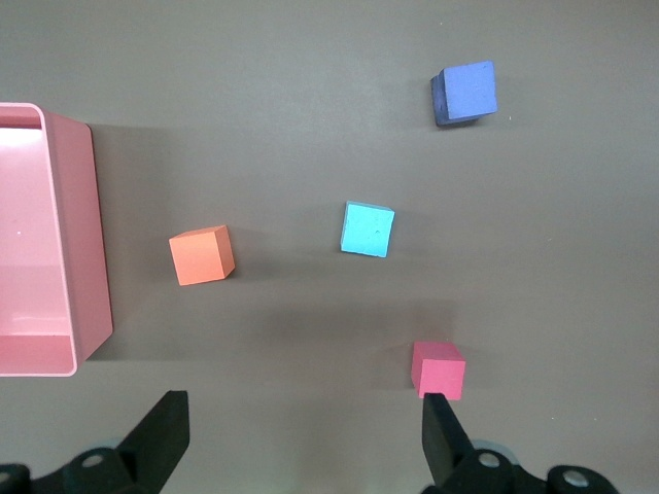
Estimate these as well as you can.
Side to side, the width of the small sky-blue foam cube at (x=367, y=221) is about six centimetres.
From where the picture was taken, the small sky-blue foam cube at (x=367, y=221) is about fifty centimetres away.
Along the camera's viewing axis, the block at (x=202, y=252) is fifty centimetres out.
